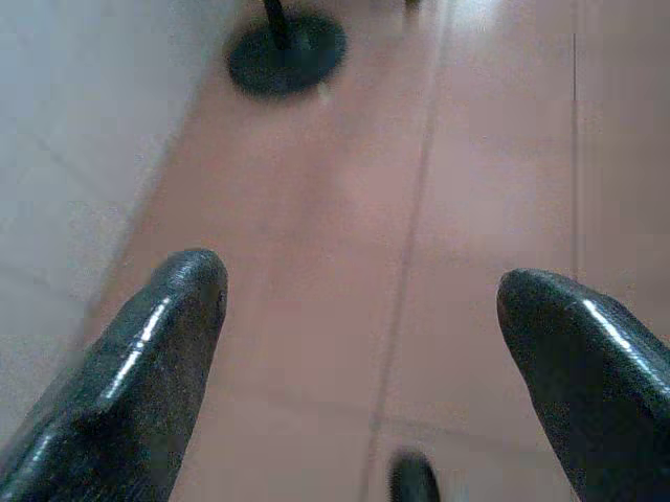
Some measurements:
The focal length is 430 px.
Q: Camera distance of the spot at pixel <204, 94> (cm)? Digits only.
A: 105.2
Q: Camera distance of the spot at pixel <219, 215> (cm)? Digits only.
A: 89.9
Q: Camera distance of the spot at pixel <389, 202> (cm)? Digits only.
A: 85.1
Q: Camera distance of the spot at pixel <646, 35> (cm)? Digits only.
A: 89.8
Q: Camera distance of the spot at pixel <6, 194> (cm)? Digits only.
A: 63.4
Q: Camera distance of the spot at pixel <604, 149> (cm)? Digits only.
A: 83.1
